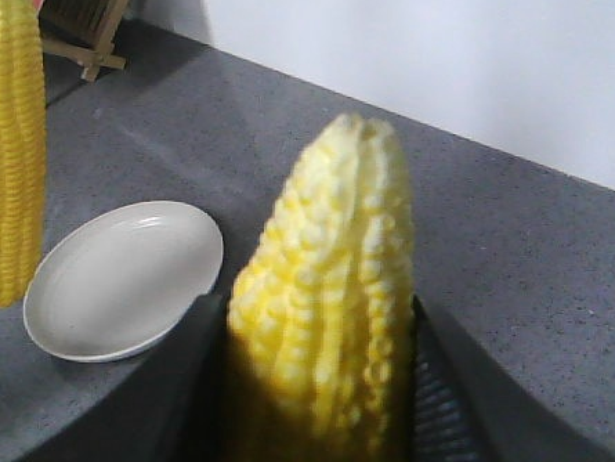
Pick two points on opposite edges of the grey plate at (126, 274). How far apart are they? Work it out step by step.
Real size ≈ 20.1 cm
Endpoints: (48, 353), (195, 206)
Apparent size = √((195 - 48)² + (353 - 206)²) = 208 px
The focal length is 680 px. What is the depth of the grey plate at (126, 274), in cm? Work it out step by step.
Depth = focal length × real size / apparent size = 680 × 20.1 / 208 = 65.7 cm
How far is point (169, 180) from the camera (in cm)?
80.7
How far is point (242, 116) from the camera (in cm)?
87.3
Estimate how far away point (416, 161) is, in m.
0.719
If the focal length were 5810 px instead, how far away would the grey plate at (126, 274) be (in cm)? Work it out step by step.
Depth = focal length × real size / apparent size = 5810 × 20.1 / 208 = 561.4 cm
